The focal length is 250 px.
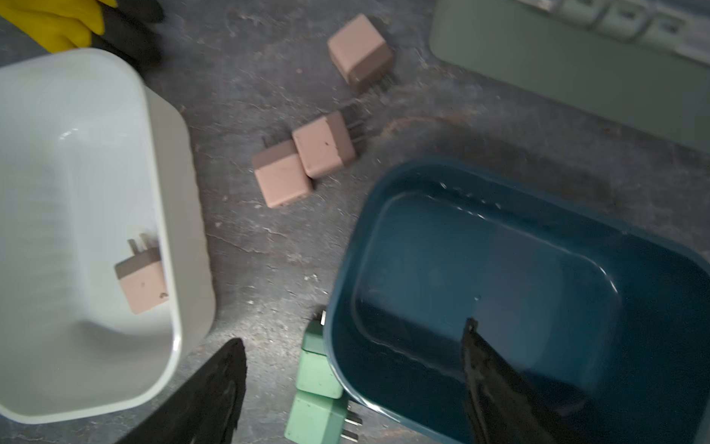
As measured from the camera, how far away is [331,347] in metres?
0.172

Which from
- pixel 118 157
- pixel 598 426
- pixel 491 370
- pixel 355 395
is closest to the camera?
pixel 491 370

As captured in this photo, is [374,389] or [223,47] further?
[223,47]

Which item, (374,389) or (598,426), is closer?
(374,389)

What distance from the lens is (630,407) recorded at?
0.199 meters

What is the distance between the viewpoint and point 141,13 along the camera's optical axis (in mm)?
233

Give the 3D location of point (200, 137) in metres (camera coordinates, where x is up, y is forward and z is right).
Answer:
(0.078, 0.247, -0.153)

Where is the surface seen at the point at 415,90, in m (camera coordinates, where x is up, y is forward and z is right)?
(0.116, 0.239, 0.057)

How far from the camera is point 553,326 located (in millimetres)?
231

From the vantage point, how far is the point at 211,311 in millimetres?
235

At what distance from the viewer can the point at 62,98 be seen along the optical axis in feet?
0.761

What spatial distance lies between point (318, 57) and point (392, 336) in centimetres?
25.6

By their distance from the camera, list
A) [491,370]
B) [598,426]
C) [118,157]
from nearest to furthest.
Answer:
1. [491,370]
2. [598,426]
3. [118,157]

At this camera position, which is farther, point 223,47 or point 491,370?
point 223,47

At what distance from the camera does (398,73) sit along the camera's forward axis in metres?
0.241

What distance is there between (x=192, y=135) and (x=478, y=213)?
28.3cm

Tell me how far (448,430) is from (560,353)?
5.29 inches

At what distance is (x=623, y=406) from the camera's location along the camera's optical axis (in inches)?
8.01

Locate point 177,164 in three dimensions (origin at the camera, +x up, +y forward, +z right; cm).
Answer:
(4.6, 21.6, -15.4)

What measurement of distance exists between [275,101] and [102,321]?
264mm

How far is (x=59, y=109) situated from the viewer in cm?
24.0

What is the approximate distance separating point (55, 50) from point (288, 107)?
0.747ft

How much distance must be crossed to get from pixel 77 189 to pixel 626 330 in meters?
0.520
